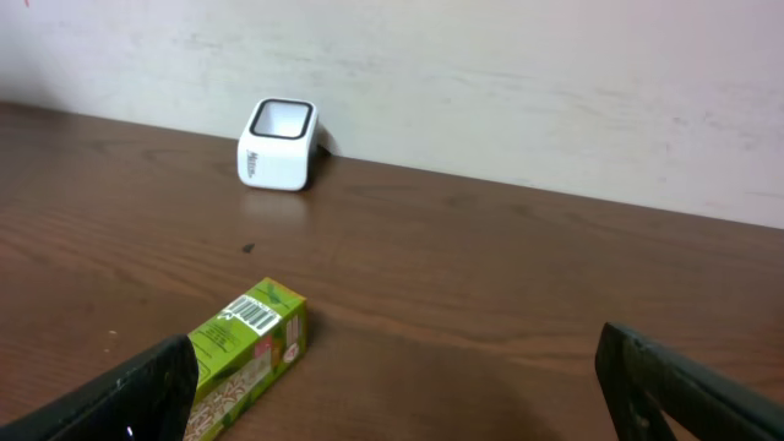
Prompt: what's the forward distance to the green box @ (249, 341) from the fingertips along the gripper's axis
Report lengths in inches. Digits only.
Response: 4.1

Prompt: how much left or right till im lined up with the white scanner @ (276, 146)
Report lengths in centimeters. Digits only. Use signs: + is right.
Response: -13.6

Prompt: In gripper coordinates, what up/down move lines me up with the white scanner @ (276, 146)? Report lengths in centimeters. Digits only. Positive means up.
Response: -4.7

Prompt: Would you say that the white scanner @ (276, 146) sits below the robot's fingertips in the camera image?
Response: no

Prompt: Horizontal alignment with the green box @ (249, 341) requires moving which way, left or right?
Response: left

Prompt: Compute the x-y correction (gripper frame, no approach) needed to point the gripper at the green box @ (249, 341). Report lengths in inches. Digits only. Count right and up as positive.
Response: -3.1, -3.4

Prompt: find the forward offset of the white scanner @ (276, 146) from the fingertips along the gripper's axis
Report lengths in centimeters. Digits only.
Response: 39.4

